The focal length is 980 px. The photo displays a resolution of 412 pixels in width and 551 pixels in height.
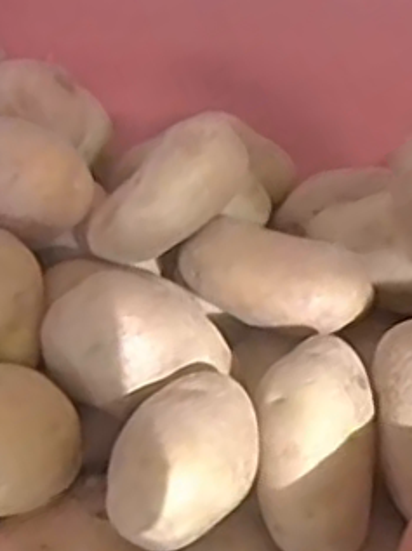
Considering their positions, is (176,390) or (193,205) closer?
(176,390)

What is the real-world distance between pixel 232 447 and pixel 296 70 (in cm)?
30.0

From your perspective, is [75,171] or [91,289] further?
[75,171]

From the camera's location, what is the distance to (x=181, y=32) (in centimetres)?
58.6

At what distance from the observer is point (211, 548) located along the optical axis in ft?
1.036

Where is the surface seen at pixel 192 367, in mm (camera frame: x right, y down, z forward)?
(-5, 32, 344)

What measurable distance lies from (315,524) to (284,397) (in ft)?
0.135

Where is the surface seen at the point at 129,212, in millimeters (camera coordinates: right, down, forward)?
(-29, -24, 369)

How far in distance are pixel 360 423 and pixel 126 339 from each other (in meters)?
0.082

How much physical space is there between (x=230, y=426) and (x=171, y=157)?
0.114 m

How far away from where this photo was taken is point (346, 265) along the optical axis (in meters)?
0.364

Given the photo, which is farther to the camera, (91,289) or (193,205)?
(193,205)

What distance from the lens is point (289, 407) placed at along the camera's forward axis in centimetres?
31.8

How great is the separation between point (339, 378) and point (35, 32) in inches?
13.30

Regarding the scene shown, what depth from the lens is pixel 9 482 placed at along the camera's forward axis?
0.302 m

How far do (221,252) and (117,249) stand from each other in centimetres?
4.1

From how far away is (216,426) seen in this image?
1.001 ft

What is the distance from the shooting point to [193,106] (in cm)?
53.8

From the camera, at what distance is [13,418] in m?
0.298

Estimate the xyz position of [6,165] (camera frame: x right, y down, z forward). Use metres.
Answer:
(-0.075, -0.041, 0.367)

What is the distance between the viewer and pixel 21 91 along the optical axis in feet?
1.338
